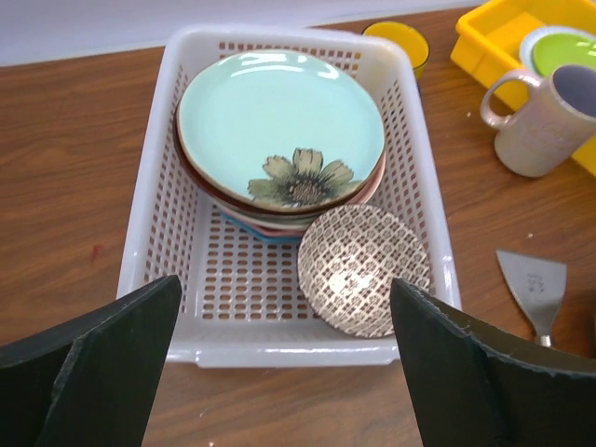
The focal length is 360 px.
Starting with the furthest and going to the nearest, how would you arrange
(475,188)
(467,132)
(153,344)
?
(467,132) > (475,188) > (153,344)

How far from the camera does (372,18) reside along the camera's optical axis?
1.974 feet

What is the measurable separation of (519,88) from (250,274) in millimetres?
449

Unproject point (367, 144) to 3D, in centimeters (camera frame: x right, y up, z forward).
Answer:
(6.2, 8.0, 35.4)

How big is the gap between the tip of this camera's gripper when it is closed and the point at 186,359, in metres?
0.143

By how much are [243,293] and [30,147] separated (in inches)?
12.25

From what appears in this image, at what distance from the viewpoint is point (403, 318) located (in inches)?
5.07

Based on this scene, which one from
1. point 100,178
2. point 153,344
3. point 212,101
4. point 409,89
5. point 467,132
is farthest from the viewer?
point 467,132

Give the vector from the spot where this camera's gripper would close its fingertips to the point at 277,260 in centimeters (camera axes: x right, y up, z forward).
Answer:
(-2.0, -1.2, 24.6)

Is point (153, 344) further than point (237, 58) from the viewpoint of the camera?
No

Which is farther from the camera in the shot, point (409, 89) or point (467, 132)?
point (467, 132)

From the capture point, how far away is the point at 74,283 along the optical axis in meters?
0.364

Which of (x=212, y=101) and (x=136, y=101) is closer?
(x=212, y=101)

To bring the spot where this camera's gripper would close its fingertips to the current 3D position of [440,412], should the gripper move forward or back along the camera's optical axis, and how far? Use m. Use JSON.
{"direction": "back", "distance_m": 0.052}

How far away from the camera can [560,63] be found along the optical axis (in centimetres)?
54.6

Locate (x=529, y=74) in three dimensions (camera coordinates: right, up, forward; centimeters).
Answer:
(26.5, 17.8, 42.2)

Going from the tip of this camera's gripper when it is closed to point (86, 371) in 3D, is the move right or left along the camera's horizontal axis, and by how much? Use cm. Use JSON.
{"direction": "left", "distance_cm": 4.3}

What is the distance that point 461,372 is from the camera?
8.4cm

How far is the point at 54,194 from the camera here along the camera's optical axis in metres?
0.402

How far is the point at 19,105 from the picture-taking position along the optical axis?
0.446 metres

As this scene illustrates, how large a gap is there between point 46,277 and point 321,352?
0.294m

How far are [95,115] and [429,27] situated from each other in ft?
1.739

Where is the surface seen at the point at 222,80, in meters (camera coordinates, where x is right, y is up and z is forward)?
(-0.081, 0.145, 0.359)

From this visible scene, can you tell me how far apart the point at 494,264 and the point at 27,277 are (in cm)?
50.8

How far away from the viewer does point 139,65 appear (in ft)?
1.622

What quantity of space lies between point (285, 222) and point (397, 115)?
182mm

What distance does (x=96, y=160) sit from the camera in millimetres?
425
